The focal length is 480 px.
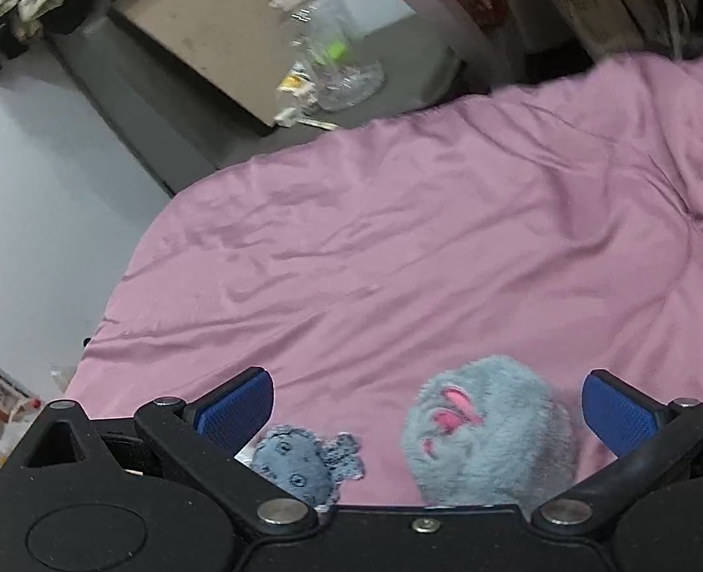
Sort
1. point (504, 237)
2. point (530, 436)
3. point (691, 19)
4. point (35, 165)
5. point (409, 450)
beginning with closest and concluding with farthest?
1. point (530, 436)
2. point (409, 450)
3. point (504, 237)
4. point (691, 19)
5. point (35, 165)

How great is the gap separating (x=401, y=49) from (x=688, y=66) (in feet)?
1.790

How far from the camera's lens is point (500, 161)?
0.388 metres

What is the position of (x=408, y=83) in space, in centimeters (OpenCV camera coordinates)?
(7.9, -29.9, 67.0)

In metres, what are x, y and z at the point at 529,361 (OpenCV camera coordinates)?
(0.107, 0.047, 0.280)

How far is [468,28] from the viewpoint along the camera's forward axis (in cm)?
59.7

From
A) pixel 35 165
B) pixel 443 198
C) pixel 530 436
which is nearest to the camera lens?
pixel 530 436

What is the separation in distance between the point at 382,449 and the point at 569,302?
0.153 meters

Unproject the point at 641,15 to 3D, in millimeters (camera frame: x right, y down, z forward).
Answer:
(445, -430, 578)

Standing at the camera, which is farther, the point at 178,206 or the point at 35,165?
the point at 35,165

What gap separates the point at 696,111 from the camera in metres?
0.289

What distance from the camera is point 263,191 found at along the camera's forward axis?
0.603 meters

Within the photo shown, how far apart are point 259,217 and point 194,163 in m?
1.178

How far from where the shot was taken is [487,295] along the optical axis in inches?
12.70

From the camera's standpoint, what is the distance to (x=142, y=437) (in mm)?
85

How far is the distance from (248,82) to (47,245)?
1028 mm

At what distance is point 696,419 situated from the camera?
0.071 meters

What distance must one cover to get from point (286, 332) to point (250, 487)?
0.346 meters

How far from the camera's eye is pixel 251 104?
2.703ft

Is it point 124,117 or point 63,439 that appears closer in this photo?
point 63,439

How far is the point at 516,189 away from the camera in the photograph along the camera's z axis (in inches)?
14.46

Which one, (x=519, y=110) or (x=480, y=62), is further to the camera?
(x=480, y=62)

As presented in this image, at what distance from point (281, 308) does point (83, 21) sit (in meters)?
1.297
